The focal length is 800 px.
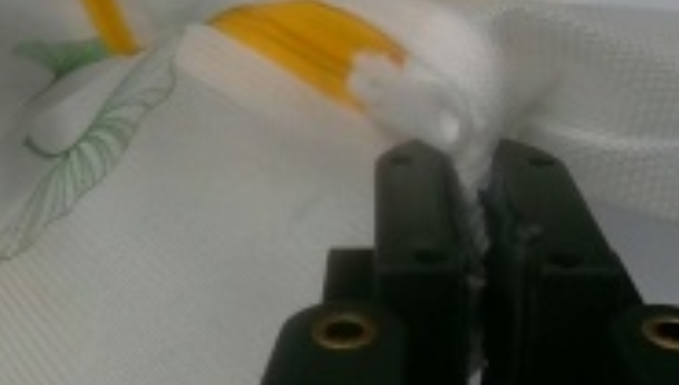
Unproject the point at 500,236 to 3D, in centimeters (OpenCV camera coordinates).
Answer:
(1.8, 0.5, 9.0)

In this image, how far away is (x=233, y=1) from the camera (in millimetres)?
305

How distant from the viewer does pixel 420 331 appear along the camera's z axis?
0.080 meters

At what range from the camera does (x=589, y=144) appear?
0.149 m

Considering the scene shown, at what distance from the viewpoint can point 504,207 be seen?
9.2cm

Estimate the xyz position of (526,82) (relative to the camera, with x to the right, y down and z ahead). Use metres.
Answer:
(0.035, -0.021, 0.147)

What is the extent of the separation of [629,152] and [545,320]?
8.1 centimetres

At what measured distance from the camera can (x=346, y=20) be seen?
0.467 feet

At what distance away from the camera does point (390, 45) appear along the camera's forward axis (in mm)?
134

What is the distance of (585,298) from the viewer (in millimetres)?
76

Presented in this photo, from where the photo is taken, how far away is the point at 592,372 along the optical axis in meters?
0.078

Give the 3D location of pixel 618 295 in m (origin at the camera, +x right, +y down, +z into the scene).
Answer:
(0.027, 0.010, 0.076)

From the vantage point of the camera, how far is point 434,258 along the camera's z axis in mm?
82
